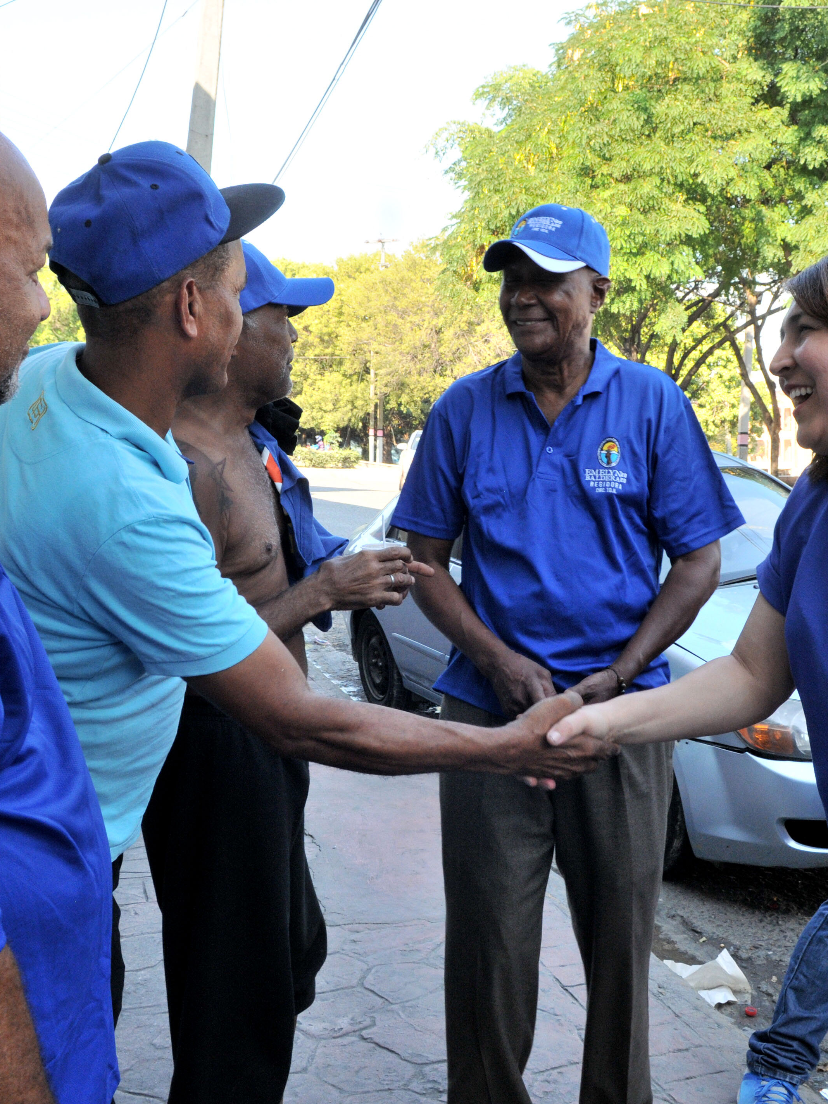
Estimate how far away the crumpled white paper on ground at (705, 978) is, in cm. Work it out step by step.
Opposite edges: (663, 961), (749, 998)
Actual size ≈ 32.1 cm
Apparent size = √((749 − 663)² + (998 − 961)²) = 94 px
Focal length ≈ 1200 px
Distance from the camera = focal length × actual size ÷ apparent size = 1200 × 32.1 ÷ 94 = 409.8 cm
